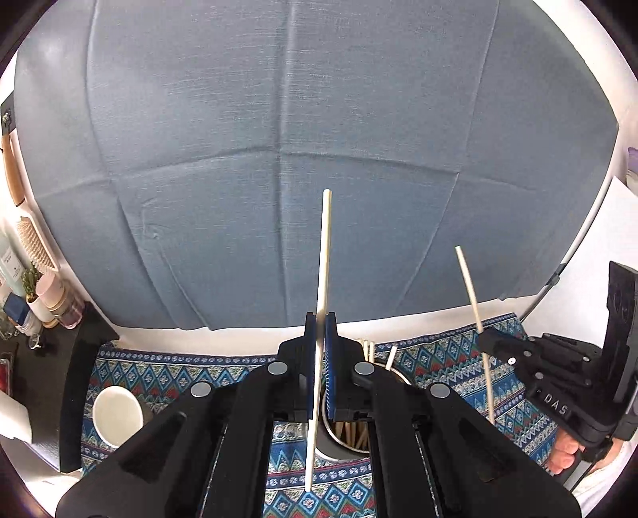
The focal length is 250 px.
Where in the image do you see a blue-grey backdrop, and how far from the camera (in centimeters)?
(279, 120), 19.2 centimeters

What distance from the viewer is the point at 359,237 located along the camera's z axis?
29.9cm

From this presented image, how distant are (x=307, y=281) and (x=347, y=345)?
251 mm

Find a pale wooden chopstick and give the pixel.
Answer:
(324, 255)

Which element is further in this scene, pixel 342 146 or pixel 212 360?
pixel 212 360

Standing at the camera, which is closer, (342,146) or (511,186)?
(342,146)

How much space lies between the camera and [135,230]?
9.50 inches

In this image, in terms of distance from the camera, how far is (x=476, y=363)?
390mm

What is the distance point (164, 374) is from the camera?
0.322 m

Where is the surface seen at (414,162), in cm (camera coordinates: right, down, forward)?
(10.7, -10.5, 23.6)

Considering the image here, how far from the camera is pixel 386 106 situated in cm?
19.3

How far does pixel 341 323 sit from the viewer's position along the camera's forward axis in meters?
0.444

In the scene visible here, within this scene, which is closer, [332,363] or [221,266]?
[332,363]

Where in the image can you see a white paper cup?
[118,414]

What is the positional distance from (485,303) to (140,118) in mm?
728

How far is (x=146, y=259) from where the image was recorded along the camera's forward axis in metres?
0.274

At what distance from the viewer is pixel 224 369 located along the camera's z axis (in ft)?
1.160

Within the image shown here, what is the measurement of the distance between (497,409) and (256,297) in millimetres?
502

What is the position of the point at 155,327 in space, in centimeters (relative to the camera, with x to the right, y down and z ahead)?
(-30.6, 13.1, 38.6)

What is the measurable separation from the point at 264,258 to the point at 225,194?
0.322 feet
